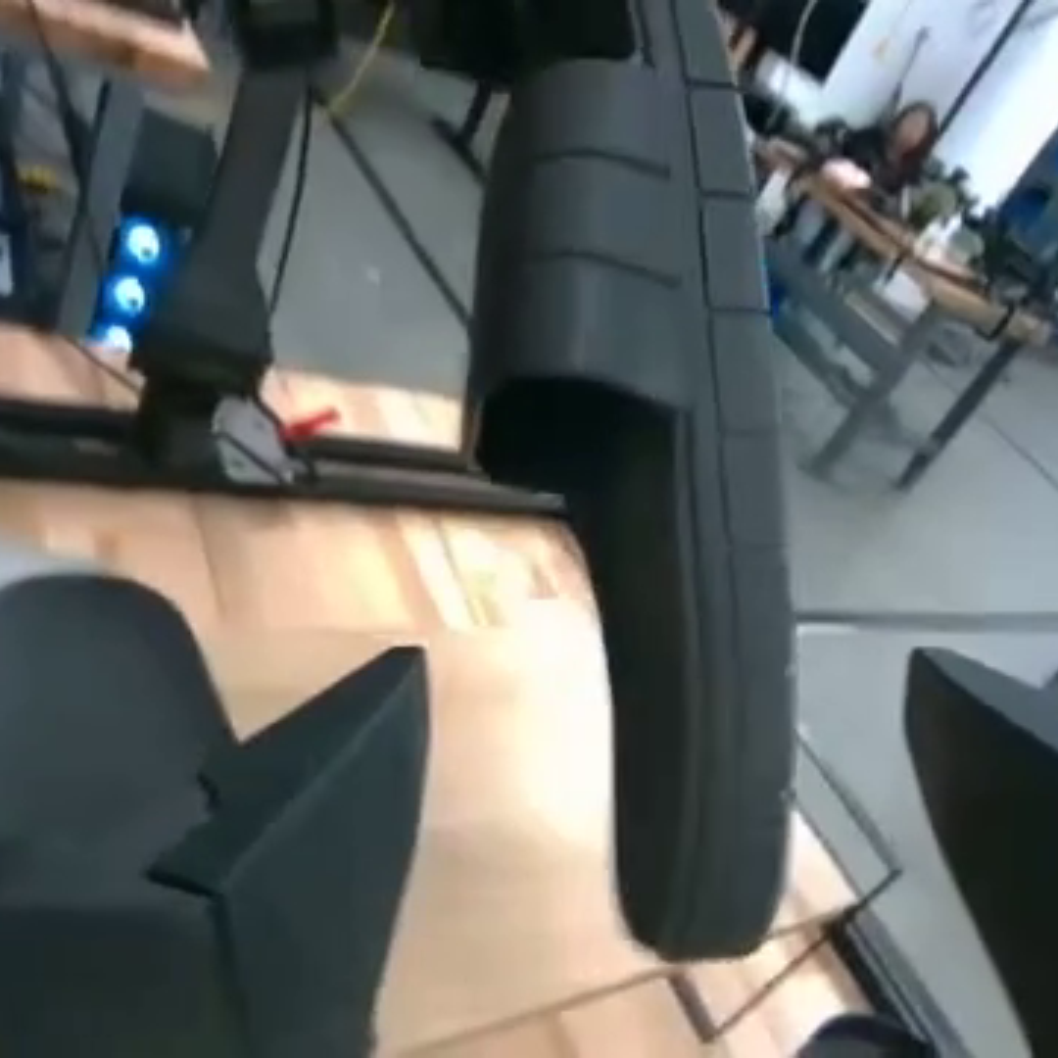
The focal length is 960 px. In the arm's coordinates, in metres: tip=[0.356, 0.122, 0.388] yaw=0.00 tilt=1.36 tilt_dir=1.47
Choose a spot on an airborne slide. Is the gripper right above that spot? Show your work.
Airborne slide: at (653, 468)
Spot straight below the gripper: below the picture
Error right in the picture ≈ 0.014 m
Error up in the picture ≈ 0.103 m
Picture right, in the arm's axes = (cos(yaw), sin(yaw)) = (cos(0.00), sin(0.00)) = (1.000, 0.000)
Picture up, in the arm's axes = (-sin(yaw), cos(yaw)) = (0.000, 1.000)
Move = error right * picture right + error up * picture up = 0.014 * (1.000, 0.000) + 0.103 * (0.000, 1.000) = (0.014, 0.103) m
New position = tip + move = (0.356, 0.122) + (0.014, 0.103) = (0.370, 0.225) m
Distance to move = sqrt(0.014^2 + 0.103^2) = 0.104 m
Lined up (within 0.02 m)? 0.104 >= 0.02, so no
